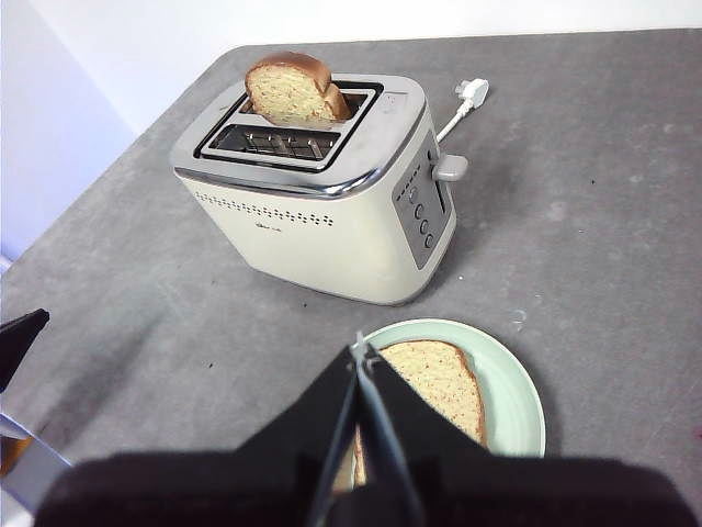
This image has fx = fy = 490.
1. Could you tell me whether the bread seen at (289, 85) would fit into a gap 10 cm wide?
Yes
